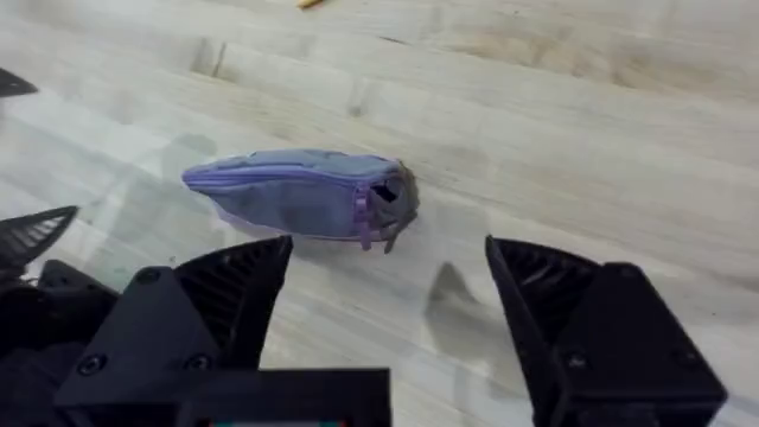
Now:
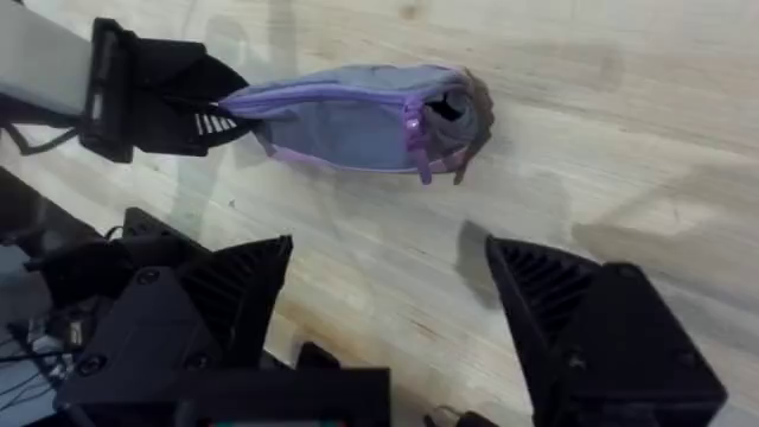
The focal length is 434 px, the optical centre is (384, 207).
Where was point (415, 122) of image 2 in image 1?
[363, 201]
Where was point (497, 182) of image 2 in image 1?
[421, 250]
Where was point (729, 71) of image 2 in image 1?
[579, 181]
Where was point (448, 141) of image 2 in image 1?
[386, 217]
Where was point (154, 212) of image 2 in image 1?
[80, 265]
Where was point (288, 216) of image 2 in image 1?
hidden
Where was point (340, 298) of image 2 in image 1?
[276, 352]
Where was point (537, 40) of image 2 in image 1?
[454, 146]
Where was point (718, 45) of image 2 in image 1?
[572, 163]
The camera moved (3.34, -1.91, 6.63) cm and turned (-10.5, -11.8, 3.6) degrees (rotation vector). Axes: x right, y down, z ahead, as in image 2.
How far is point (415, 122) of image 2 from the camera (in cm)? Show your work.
Same point in image 1: (363, 201)
Lens distortion: small
Without the rotation = (363, 201) rotated by (10.5, 11.8, -3.6) degrees = (451, 118)
Parallax in x = 451 − 415 = 36 px
Pixels from centre = 451 − 384 = 67 px
Depth = (focal length × move right − pixels from centre × move ahead) / parallax = (434 × 3.34 − 67 × 6.63) / 36 = (1449.56 − 444.21) / 36 = 1005.35 / 36 = 27.9 cm
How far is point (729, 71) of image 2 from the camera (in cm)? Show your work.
Same point in image 1: (579, 181)
Lens distortion: small
Without the rotation = (579, 181) rotated by (10.5, 11.8, -3.6) degrees = (704, 73)
Parallax in x = 704 − 729 = -25 px
Pixels from centre = 704 − 384 = 320 px
Depth = (focal length × move right − pixels from centre × move ahead) / parallax = (434 × 3.34 − 320 × 6.63) / (-25) = (1449.56 − 2121.6) / (-25) = -672.04 / (-25) = 26.9 cm
